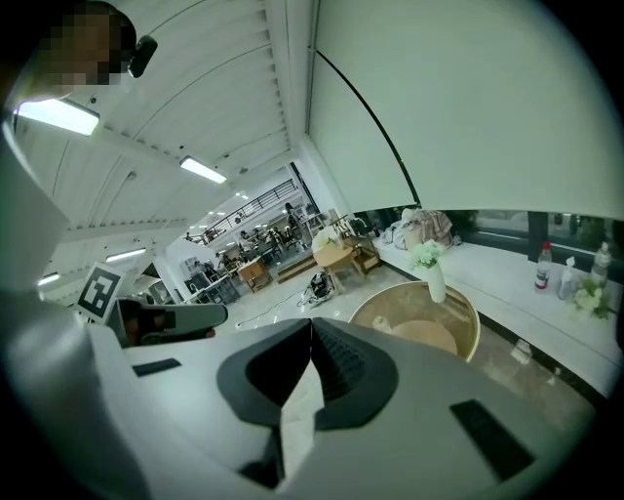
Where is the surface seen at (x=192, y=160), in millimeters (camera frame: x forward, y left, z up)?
(1554, 1637, 1177)

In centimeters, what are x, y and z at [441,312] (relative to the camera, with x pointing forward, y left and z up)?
(63.6, -74.5, -38.5)

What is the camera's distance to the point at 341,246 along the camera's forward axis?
1981 mm

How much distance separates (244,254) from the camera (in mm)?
4337

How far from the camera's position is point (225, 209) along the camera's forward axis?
4.387 m

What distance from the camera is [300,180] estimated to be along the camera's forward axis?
4456mm

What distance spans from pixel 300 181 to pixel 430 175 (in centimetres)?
415.1

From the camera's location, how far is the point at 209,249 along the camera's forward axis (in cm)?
441.6

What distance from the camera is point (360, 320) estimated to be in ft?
2.554

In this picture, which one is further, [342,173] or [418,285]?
[342,173]

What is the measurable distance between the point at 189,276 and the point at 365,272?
5278mm

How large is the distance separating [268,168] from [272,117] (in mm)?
1563

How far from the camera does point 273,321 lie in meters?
2.018

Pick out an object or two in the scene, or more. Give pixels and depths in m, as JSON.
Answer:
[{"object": "container", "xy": [383, 322], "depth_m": 0.550}, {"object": "vase", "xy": [435, 283], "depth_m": 0.506}]

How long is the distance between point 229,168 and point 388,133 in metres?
3.206

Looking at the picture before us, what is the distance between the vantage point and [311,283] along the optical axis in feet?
7.443

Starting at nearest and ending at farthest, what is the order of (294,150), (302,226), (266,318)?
(266,318)
(294,150)
(302,226)

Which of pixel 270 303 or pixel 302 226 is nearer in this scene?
pixel 270 303
